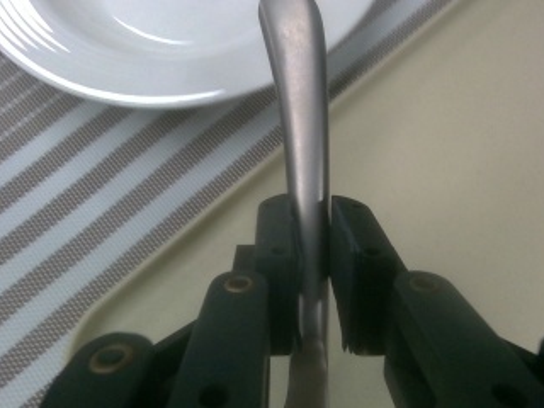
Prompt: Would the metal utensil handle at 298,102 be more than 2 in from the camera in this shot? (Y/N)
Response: Y

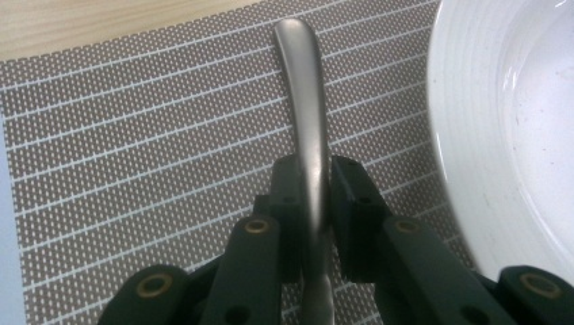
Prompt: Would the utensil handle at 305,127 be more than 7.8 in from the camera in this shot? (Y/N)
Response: N

